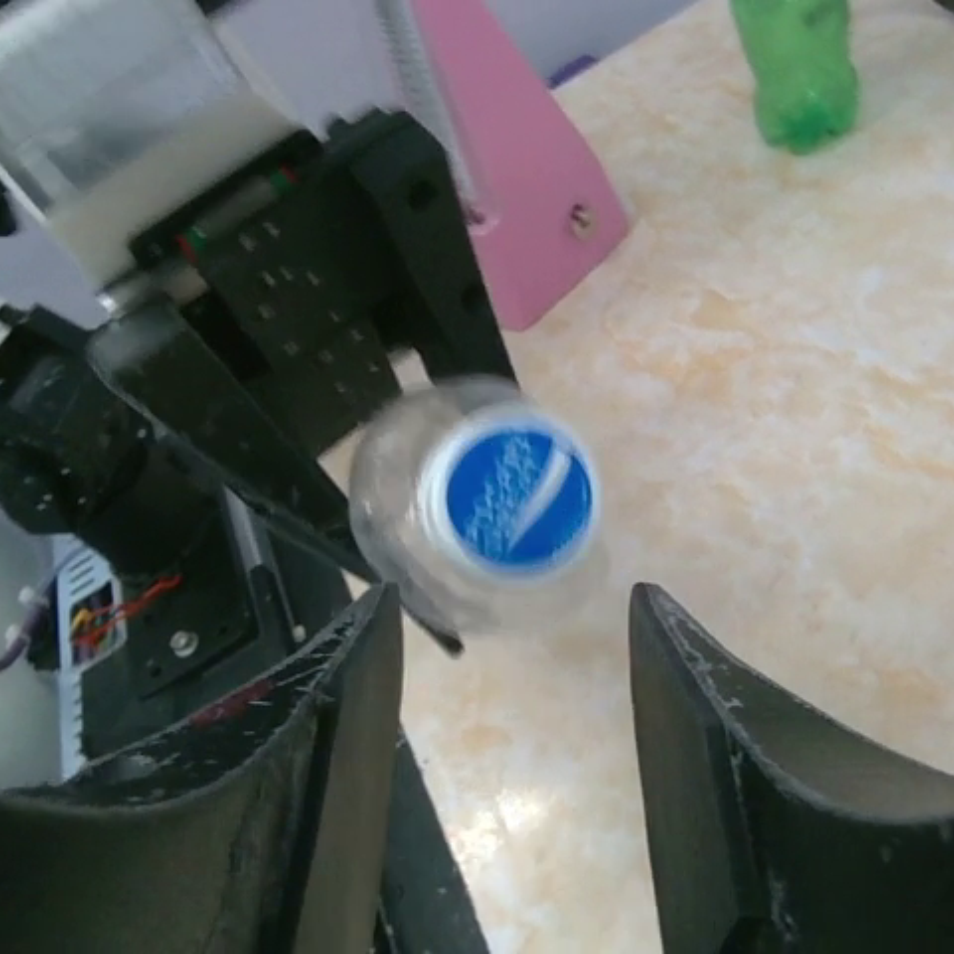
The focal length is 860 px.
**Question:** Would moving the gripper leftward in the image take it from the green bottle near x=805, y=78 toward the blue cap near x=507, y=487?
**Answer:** yes

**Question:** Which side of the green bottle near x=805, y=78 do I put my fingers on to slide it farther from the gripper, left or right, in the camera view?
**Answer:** left

